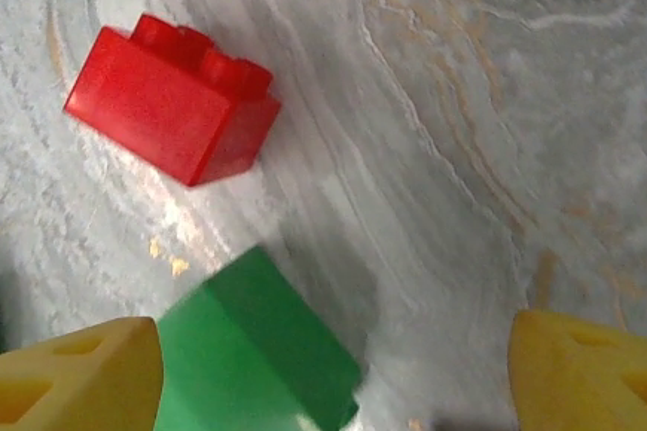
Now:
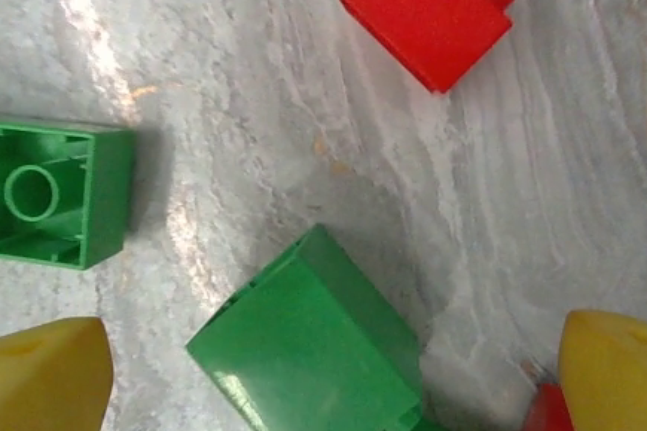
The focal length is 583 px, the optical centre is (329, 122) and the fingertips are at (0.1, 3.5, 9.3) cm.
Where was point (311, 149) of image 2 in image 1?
[149, 253]
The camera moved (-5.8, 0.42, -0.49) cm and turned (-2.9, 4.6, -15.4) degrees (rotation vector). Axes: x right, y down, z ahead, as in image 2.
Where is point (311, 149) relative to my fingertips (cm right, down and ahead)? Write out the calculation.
Match in image 1: (149, 253)
Lens distortion: small
With the camera's turn undone = (149, 253) rotated by (2.9, -4.6, 15.4) degrees = (73, 166)
Disparity in x = 73 - 311 = -238 px
Pixels from centre = 73 - 329 = -256 px
Depth = (focal length × move right - pixels from centre × move ahead) / disparity = (583 × (-5.8) - (-256) × (-0.49)) / (-238) = (-3381.4 - 125.44) / (-238) = -3506.84 / (-238) = 14.7 cm
Right of the camera = (x - centre x) × depth / focal length = (311 - 329) × 14.7 / 583 = -0.5 cm
Down from the camera = (y - centre y) × depth / focal length = (149 - 122) × 14.7 / 583 = 0.7 cm
Offset = (right, down, depth) - fingertips = (-0.5, 0.7, 14.7) - (0.1, 3.5, 9.3) = (-0.6, -2.8, 5.4) cm
If I closed now, would that point be between the fingertips? no
